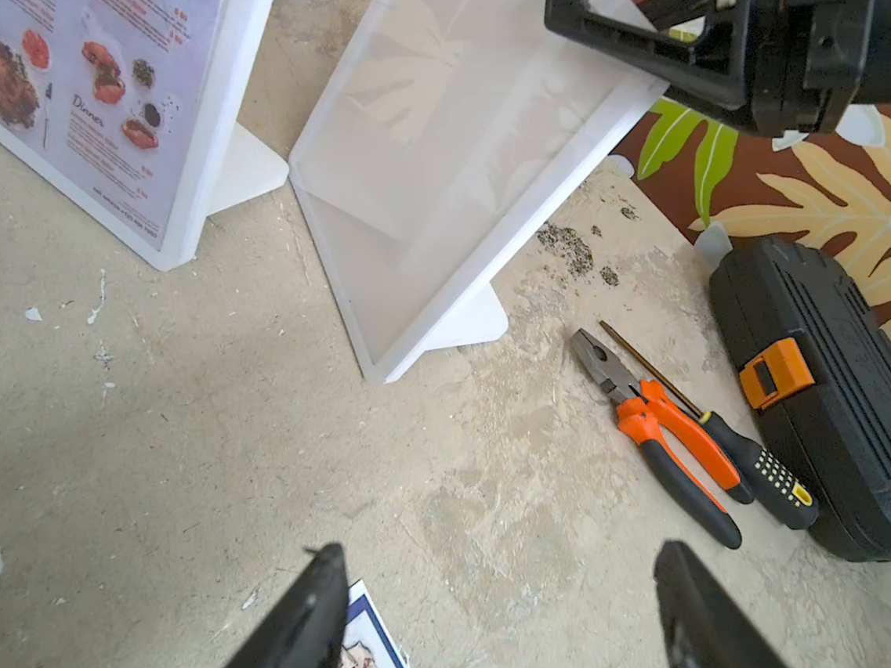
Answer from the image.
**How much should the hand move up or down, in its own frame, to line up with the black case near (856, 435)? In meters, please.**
down 0.17

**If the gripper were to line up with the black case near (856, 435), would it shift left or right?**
right

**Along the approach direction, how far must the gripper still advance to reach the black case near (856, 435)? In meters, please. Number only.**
0.22

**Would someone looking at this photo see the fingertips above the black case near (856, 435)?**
no

